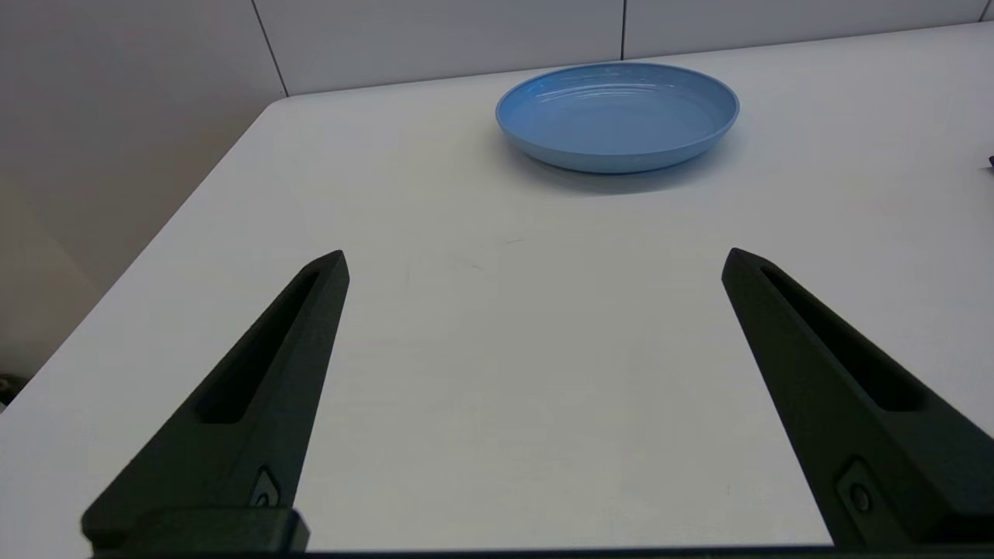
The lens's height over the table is 20 centimeters.
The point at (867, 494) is 12 centimeters above the table.
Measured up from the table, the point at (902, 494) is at 13 centimeters.
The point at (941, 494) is 13 centimeters above the table.
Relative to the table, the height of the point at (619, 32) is 3 centimeters.
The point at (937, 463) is 13 centimeters above the table.
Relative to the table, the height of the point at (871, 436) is 13 centimeters.
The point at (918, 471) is 13 centimeters above the table.
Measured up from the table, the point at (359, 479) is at 0 centimeters.
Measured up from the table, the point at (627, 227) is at 0 centimeters.
